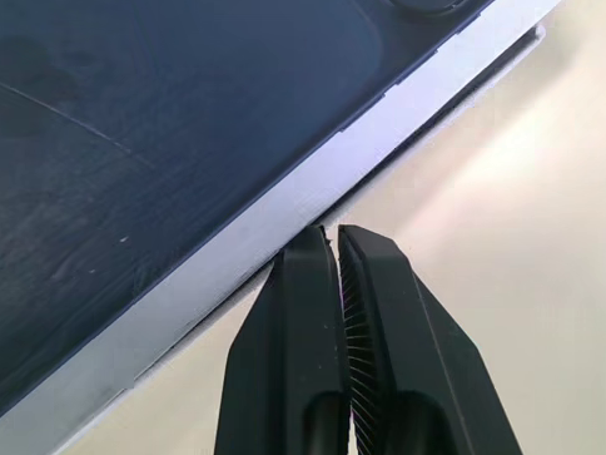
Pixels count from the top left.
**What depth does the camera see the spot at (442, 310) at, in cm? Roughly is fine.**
7 cm.

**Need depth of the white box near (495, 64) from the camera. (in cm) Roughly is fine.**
10 cm.

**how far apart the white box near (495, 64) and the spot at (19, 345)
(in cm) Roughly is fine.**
11 cm.

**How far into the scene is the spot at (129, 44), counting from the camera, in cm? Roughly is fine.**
9 cm.

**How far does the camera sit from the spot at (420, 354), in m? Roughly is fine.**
0.06 m.

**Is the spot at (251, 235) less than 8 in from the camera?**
Yes.

